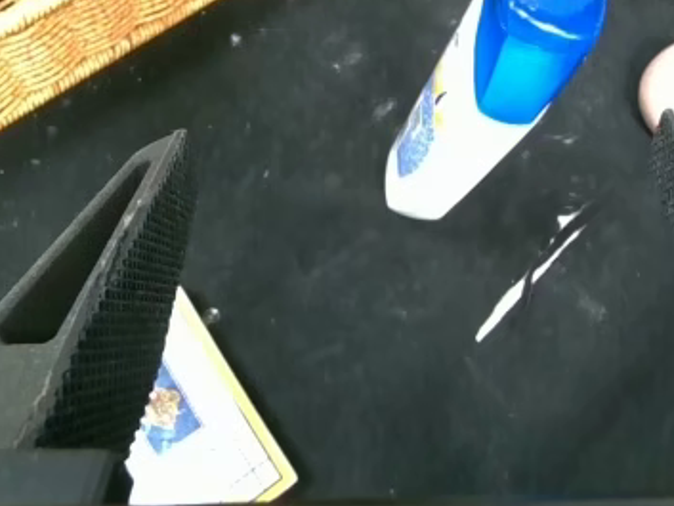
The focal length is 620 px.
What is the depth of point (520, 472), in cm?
28.4
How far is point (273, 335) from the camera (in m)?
0.28
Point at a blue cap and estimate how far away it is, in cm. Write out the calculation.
Pixel: (545, 0)
Edge pixels: (484, 0), (591, 50)
Apparent size = √((591 - 484)² + (50 - 0)²) = 118 px
True size ≈ 3.6 cm
Distance = focal length · true size / apparent size = 620 · 3.6 / 118 = 18.9 cm
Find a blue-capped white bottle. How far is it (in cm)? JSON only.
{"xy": [524, 41], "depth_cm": 17.5}
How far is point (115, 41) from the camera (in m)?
0.31
